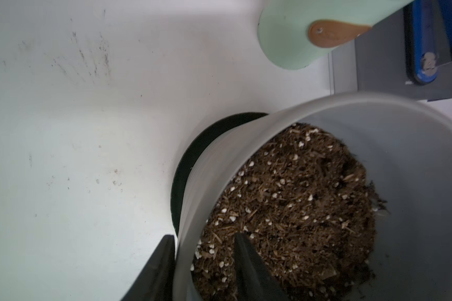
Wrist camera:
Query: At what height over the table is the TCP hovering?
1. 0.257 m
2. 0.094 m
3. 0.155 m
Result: 3
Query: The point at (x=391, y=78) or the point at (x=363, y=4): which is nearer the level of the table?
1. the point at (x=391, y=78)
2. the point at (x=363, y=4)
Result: 1
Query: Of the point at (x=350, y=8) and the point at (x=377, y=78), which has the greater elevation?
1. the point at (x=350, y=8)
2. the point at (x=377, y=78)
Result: 1
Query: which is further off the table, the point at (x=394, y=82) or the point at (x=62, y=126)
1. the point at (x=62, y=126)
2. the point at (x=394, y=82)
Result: 2
